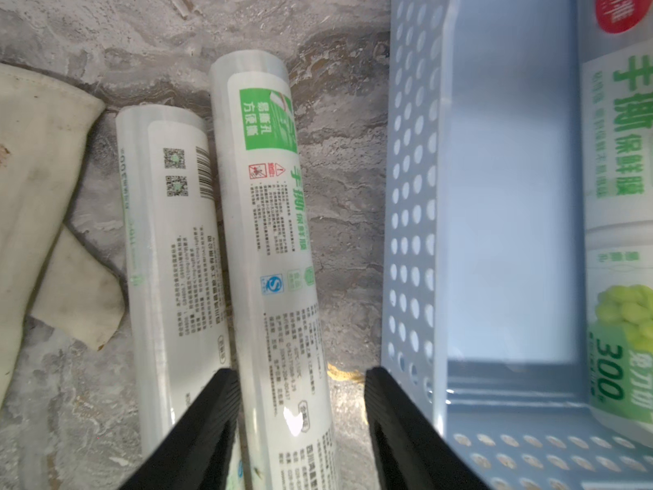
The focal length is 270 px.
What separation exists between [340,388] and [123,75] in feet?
0.81

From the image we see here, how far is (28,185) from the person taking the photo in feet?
0.49

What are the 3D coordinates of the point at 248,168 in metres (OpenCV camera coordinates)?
(-0.041, -0.037, 0.137)

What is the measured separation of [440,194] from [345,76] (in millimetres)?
126

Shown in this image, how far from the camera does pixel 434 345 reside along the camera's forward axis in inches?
4.68

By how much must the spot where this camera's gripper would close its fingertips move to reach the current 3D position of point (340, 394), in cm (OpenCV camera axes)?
(1.6, 4.6, 8.9)

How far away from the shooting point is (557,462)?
166 mm

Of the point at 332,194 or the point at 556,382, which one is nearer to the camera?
the point at 332,194

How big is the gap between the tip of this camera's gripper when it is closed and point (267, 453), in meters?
0.07

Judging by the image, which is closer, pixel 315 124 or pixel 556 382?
pixel 315 124

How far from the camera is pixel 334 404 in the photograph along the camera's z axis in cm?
18.6

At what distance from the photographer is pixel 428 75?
0.425 feet

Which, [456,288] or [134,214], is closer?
[134,214]

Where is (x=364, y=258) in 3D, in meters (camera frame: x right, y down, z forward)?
(0.025, 0.008, 0.192)

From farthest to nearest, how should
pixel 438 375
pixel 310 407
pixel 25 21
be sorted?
1. pixel 25 21
2. pixel 310 407
3. pixel 438 375

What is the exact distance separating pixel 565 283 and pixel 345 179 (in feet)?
0.57

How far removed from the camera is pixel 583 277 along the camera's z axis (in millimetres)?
218

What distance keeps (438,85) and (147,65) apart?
0.611 ft

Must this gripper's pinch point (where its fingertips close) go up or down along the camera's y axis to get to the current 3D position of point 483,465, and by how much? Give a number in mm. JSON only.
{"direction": "down", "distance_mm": 63}

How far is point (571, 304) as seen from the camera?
0.22m

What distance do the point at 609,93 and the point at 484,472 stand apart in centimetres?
22.7

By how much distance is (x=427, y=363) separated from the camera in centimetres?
12.6

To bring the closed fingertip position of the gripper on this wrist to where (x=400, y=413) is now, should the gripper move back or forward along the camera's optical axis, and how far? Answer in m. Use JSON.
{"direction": "back", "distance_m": 0.020}

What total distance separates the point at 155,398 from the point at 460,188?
0.22 meters

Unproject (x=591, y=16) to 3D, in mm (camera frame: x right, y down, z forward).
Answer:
(181, -147, 197)

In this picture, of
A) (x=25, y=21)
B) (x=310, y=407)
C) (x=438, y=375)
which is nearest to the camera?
(x=438, y=375)

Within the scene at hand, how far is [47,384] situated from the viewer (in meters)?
0.16
